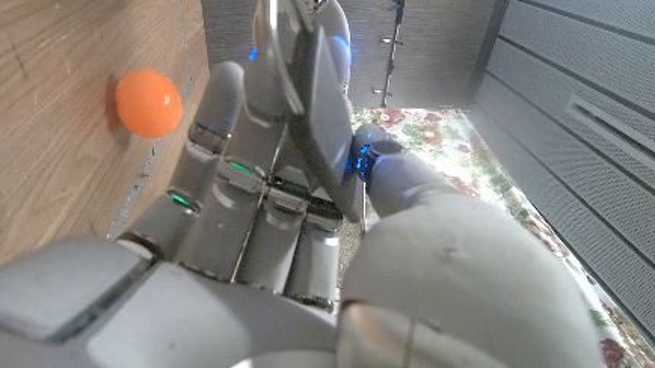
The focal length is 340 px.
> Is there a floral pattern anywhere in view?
Yes, on the right side
> Quick check: how far is pixel [539, 49] from the small ball at [147, 100]? Give it in cm. Answer in JSON.
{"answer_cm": 198}
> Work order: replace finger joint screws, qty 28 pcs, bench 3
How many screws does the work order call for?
The work order calls for 28 finger joint screws.
> How far into the scene is pixel [471, 5], counting from the camera? Give it in cm. Answer in JSON.
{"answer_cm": 202}
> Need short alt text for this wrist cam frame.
Grey robot hand near an orange ball
> How far into the scene is pixel [622, 157], counting from the camera? Give it in cm. Answer in JSON.
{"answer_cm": 139}
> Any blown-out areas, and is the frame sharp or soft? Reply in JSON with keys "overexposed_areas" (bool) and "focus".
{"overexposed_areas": true, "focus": "soft"}
> depth from camera for the small ball at [147, 100]
Give it in cm. Answer in JSON.
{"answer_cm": 38}
